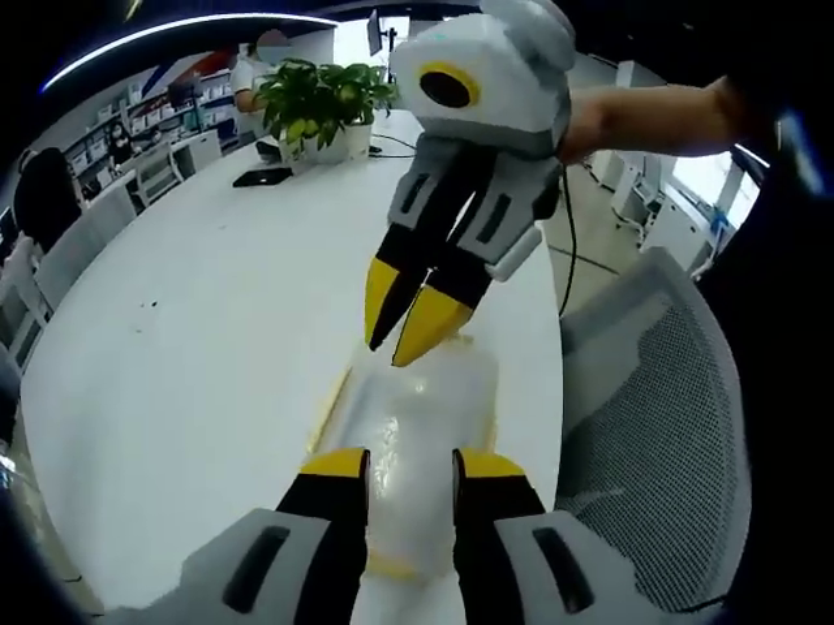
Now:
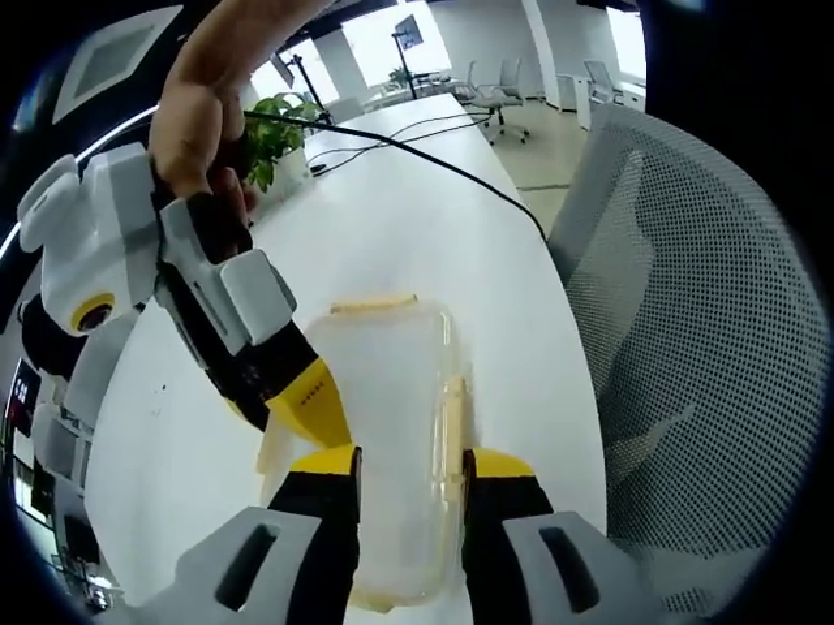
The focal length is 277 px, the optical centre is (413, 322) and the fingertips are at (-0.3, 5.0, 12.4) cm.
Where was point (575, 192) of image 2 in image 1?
[603, 297]
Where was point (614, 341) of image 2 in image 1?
[579, 413]
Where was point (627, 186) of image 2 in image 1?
[644, 316]
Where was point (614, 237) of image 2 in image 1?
[612, 344]
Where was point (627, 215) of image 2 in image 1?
[632, 334]
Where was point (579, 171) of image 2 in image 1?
[614, 284]
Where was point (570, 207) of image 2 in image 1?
[593, 306]
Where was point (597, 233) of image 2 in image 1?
[601, 335]
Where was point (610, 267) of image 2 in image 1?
[601, 364]
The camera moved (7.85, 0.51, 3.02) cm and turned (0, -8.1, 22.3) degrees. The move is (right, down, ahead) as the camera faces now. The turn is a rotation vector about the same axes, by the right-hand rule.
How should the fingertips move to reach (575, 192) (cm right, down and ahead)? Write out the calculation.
In image 1: (603, 297)
Lens distortion: too large to triangulate
Depth ≈ 21.4 cm
Right of the camera ≈ 15.9 cm
Down from the camera ≈ -12.8 cm
Offset = (right, down, depth) - fingertips = (15.9, -12.8, 21.4) - (-0.3, 5.0, 12.4) = (16.2, -17.8, 9.0) cm
Between the fingers? no
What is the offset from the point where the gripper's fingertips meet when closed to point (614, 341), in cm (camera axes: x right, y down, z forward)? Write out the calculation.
In image 1: (579, 413)
Lens distortion: too large to triangulate
Depth ≈ 19.8 cm
Right of the camera ≈ 17.9 cm
Down from the camera ≈ 1.7 cm
Offset = (right, down, depth) - fingertips = (17.9, 1.7, 19.8) - (-0.3, 5.0, 12.4) = (18.2, -3.3, 7.4) cm
Between the fingers? no
